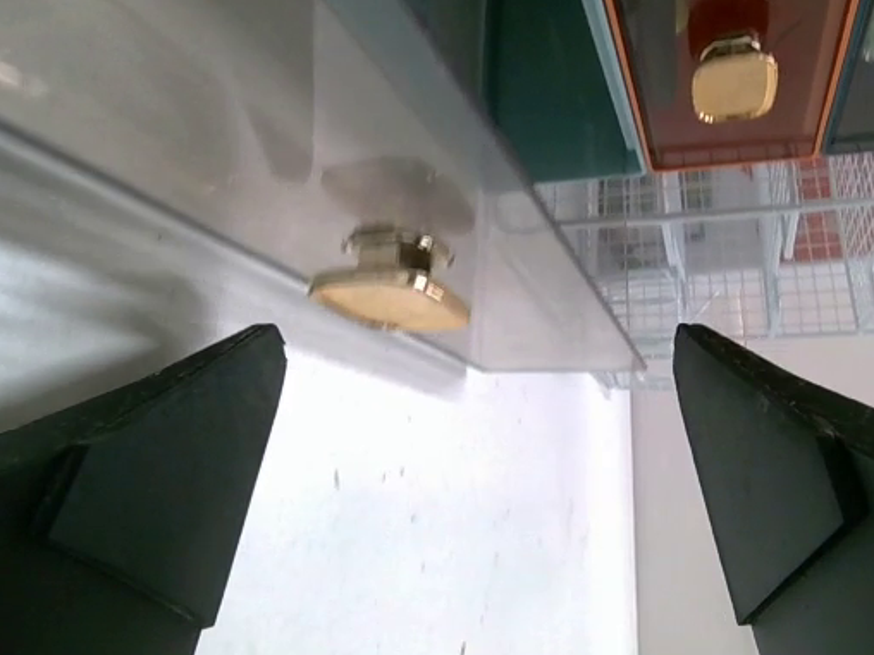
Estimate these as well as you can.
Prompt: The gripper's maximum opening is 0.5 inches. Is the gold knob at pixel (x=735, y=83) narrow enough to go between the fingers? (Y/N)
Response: N

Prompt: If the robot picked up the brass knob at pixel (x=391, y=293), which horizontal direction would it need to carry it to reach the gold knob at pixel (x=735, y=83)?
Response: right

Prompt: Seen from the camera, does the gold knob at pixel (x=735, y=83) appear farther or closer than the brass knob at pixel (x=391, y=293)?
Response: farther

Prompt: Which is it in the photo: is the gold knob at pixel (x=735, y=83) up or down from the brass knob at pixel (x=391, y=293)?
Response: up

